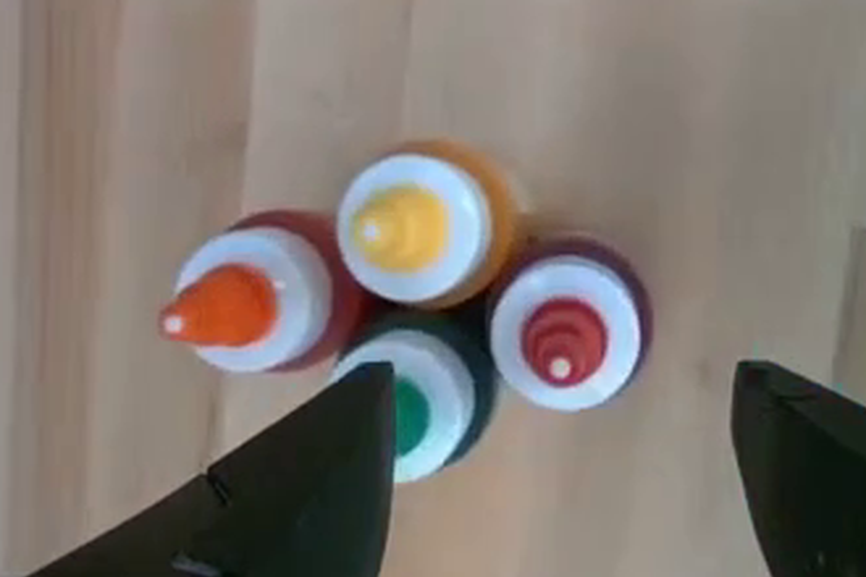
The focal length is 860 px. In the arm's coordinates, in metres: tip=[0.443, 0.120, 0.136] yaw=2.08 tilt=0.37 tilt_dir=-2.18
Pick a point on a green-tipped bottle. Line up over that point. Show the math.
Green-tipped bottle: pixel (421, 399)
Where the gripper would land: (601, 359)
Offset right in the image: about -0.033 m
Offset up in the image: about -0.008 m
Image right, in the arm's axes = (cos(yaw), sin(yaw)) = (cos(2.08), sin(2.08)) = (-0.487, 0.873)
Image up, in the arm's axes = (-sin(yaw), cos(yaw)) = (-0.873, -0.487)
Move = offset right * image right + offset up * image up = -0.033 * (-0.487, 0.873) + (-0.008) * (-0.873, -0.487) = (0.023, -0.025) m
Target = tip + move = (0.443, 0.120) + (0.023, -0.025) = (0.466, 0.095) m
Length of the move = sqrt(0.023^2 + (-0.025)^2) = 0.034 m
Already lined up (within 0.02 m)? 0.034 >= 0.02, so no
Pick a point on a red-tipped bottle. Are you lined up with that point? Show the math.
Red-tipped bottle: pixel (568, 326)
Where the gripper would land: (601, 359)
Offset right in the image: about -0.006 m
Offset up in the image: about 0.006 m
Image right, in the arm's axes = (cos(yaw), sin(yaw)) = (cos(2.08), sin(2.08)) = (-0.487, 0.873)
Image up, in the arm's axes = (-sin(yaw), cos(yaw)) = (-0.873, -0.487)
Move = offset right * image right + offset up * image up = -0.006 * (-0.487, 0.873) + 0.006 * (-0.873, -0.487) = (-0.002, -0.008) m
Target = tip + move = (0.443, 0.120) + (-0.002, -0.008) = (0.441, 0.112) m
Length of the move = sqrt((-0.002)^2 + (-0.008)^2) = 0.008 m
Lined up (within 0.02 m)? 0.008 < 0.02, so yes
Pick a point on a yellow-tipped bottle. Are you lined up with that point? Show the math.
Yellow-tipped bottle: pixel (423, 224)
Where the gripper would land: (601, 359)
Offset right in the image: about -0.031 m
Offset up in the image: about 0.024 m
Image right, in the arm's axes = (cos(yaw), sin(yaw)) = (cos(2.08), sin(2.08)) = (-0.487, 0.873)
Image up, in the arm's axes = (-sin(yaw), cos(yaw)) = (-0.873, -0.487)
Move = offset right * image right + offset up * image up = -0.031 * (-0.487, 0.873) + 0.024 * (-0.873, -0.487) = (-0.006, -0.039) m
Target = tip + move = (0.443, 0.120) + (-0.006, -0.039) = (0.437, 0.081) m
Length of the move = sqrt((-0.006)^2 + (-0.039)^2) = 0.039 m
Lined up (within 0.02 m)? 0.039 >= 0.02, so no
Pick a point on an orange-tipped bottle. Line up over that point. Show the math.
Orange-tipped bottle: pixel (250, 300)
Where the gripper would land: (601, 359)
Offset right in the image: about -0.063 m
Offset up in the image: about 0.010 m
Image right, in the arm's axes = (cos(yaw), sin(yaw)) = (cos(2.08), sin(2.08)) = (-0.487, 0.873)
Image up, in the arm's axes = (-sin(yaw), cos(yaw)) = (-0.873, -0.487)
Move = offset right * image right + offset up * image up = -0.063 * (-0.487, 0.873) + 0.010 * (-0.873, -0.487) = (0.022, -0.060) m
Target = tip + move = (0.443, 0.120) + (0.022, -0.060) = (0.465, 0.060) m
Length of the move = sqrt(0.022^2 + (-0.060)^2) = 0.064 m
Already lined up (within 0.02 m)? 0.064 >= 0.02, so no
